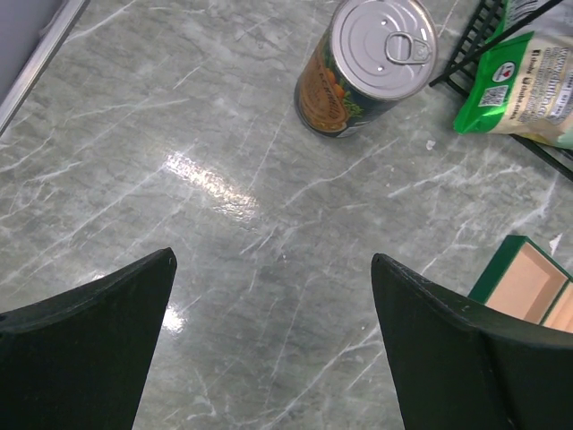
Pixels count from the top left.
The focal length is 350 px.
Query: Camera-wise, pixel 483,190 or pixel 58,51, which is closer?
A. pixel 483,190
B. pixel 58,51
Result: B
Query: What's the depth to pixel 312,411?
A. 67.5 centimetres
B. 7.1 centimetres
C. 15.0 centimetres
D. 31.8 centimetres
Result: D
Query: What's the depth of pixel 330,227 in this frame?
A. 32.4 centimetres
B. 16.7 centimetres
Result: A
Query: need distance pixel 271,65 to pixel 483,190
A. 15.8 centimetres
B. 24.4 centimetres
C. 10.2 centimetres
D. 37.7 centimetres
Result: B
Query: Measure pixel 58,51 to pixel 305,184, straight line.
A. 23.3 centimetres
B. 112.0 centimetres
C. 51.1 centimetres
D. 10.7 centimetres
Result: A
